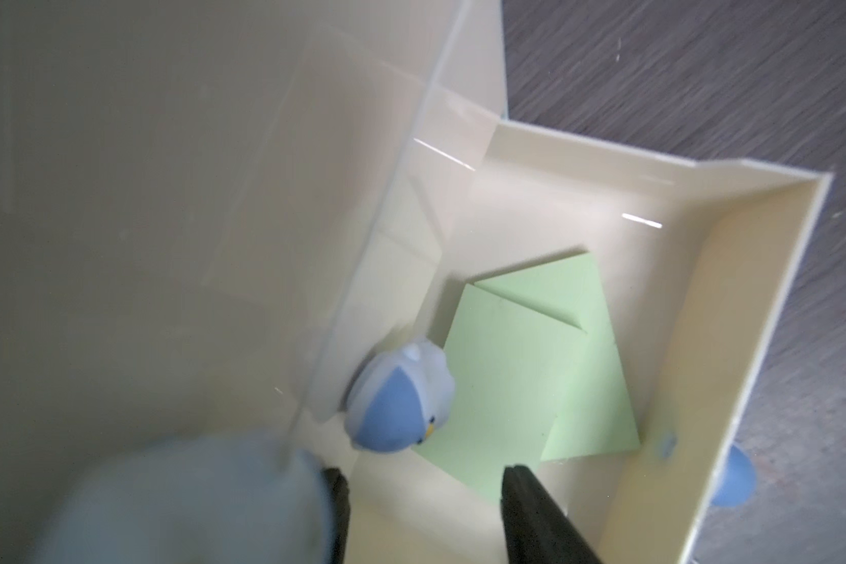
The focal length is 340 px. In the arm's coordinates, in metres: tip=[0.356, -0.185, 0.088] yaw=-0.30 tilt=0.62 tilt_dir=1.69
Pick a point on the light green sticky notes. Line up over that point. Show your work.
Light green sticky notes: pixel (518, 371)
Going straight down, the gripper lands at: (461, 420)
Error right in the picture ~ 0.027 m
Error up in the picture ~ 0.024 m
Picture right, in the arm's axes = (cos(yaw), sin(yaw)) = (cos(-0.30), sin(-0.30)) = (0.955, -0.296)
Picture up, in the arm's axes = (-sin(yaw), cos(yaw)) = (0.296, 0.955)
Move = error right * picture right + error up * picture up = 0.027 * (0.955, -0.296) + 0.024 * (0.296, 0.955) = (0.033, 0.015) m
Goal = tip + move = (0.356, -0.185) + (0.033, 0.015) = (0.389, -0.170) m
Length of the move = sqrt(0.033**2 + 0.015**2) = 0.036 m
Lined up before moving (within 0.02 m)? 0.036 >= 0.02, so no
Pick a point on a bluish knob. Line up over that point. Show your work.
Bluish knob: pixel (737, 480)
Going straight down, the gripper lands at: (461, 420)
Error right in the picture ~ 0.093 m
Error up in the picture ~ -0.005 m
Picture right, in the arm's axes = (cos(yaw), sin(yaw)) = (cos(-0.30), sin(-0.30)) = (0.955, -0.296)
Picture up, in the arm's axes = (-sin(yaw), cos(yaw)) = (0.296, 0.955)
Move = error right * picture right + error up * picture up = 0.093 * (0.955, -0.296) + (-0.005) * (0.296, 0.955) = (0.087, -0.032) m
Goal = tip + move = (0.356, -0.185) + (0.087, -0.032) = (0.443, -0.217) m
Length of the move = sqrt(0.087**2 + (-0.032)**2) = 0.093 m
Lined up before moving (within 0.02 m)? 0.093 >= 0.02, so no
